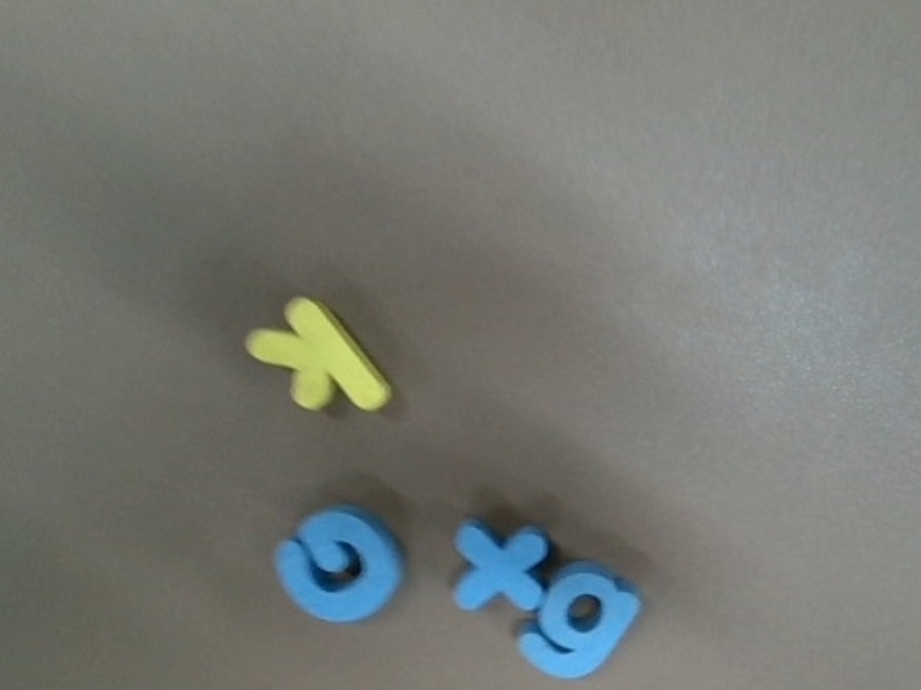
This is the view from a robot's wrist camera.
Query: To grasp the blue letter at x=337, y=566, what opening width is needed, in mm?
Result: 32 mm
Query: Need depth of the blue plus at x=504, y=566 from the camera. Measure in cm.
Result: 21.9 cm
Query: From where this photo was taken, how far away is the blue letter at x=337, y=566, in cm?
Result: 22.1 cm
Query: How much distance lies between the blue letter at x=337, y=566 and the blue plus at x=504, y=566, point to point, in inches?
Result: 1.8 in
